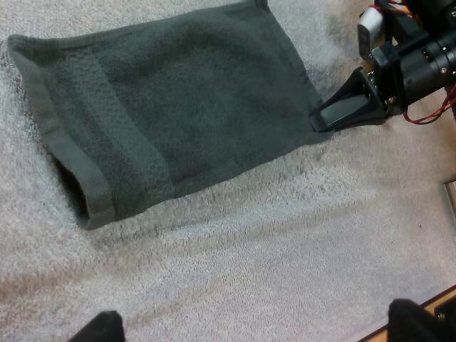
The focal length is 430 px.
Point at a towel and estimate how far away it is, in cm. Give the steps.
Position in the image: (171, 107)
Endpoints: (144, 23), (207, 187)
Size in pixels = √((207 − 144)² + (187 − 23)²) = 176 px
Actual size ≈ 14.4 cm
Distance = focal length × actual size / size in pixels = 430 × 14.4 / 176 = 35.2 cm
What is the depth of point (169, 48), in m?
0.362
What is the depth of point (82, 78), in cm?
32.1
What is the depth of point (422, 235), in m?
0.507
